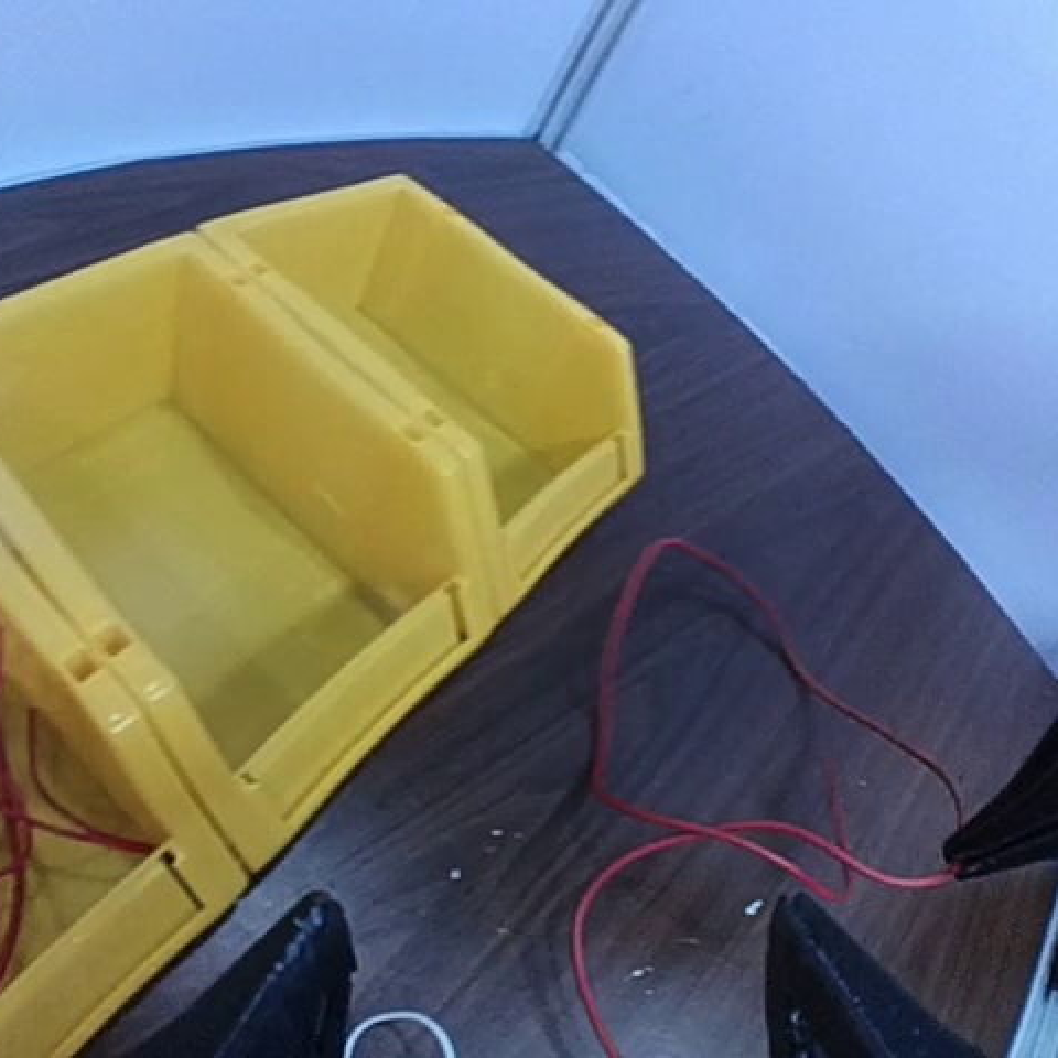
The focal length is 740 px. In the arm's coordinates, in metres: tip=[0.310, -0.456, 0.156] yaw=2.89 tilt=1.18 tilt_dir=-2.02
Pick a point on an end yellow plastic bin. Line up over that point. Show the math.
End yellow plastic bin: pixel (519, 375)
Spot straight below the gripper: (358, 1004)
Offset right in the picture ~ 0.025 m
Offset up in the picture ~ 0.259 m
Picture right, in the arm's axes = (cos(yaw), sin(yaw)) = (cos(2.89), sin(2.89)) = (-0.969, 0.249)
Picture up, in the arm's axes = (-sin(yaw), cos(yaw)) = (-0.249, -0.969)
Move = offset right * picture right + offset up * picture up = 0.025 * (-0.969, 0.249) + 0.259 * (-0.249, -0.969) = (-0.089, -0.245) m
Target = tip + move = (0.310, -0.456) + (-0.089, -0.245) = (0.221, -0.701) m
Distance to move = sqrt((-0.089)**2 + (-0.245)**2) = 0.261 m
Lined up to begin with (within 0.02 m)? 0.261 >= 0.02, so no
